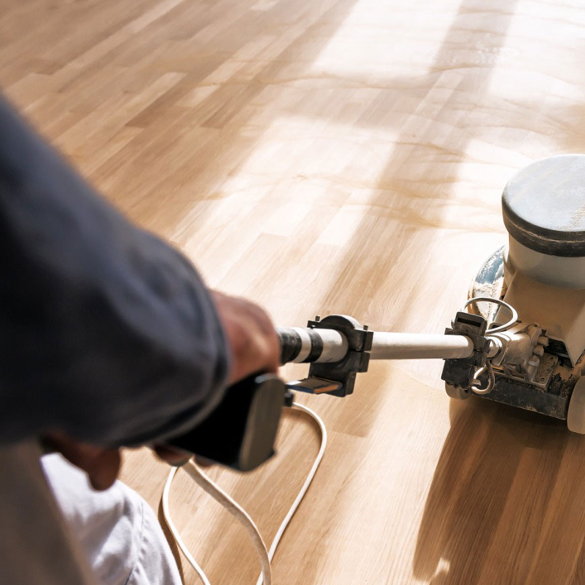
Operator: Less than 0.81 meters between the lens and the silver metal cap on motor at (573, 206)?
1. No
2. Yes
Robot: 1
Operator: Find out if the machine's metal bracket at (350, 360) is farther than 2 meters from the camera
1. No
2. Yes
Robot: 1
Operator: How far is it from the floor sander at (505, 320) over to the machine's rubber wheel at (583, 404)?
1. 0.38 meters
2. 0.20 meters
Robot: 2
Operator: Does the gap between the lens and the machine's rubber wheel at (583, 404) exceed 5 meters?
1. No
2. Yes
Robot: 1
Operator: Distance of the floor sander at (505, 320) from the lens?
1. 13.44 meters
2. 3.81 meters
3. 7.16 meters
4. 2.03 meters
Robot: 4
